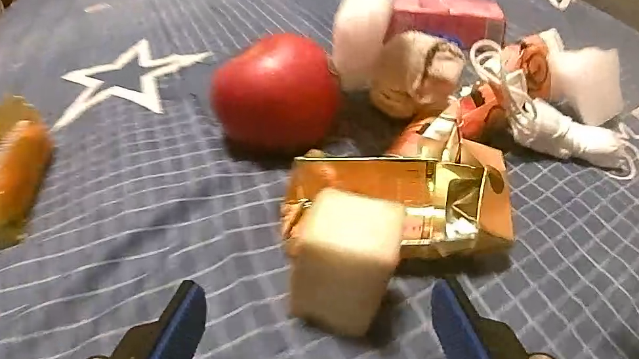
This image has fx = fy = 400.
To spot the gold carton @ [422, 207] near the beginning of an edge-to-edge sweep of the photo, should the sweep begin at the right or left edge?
right
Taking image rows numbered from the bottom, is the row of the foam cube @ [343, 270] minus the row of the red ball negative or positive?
negative
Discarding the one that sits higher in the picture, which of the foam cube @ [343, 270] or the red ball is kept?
the foam cube
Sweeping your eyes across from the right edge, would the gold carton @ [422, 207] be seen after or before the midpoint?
before
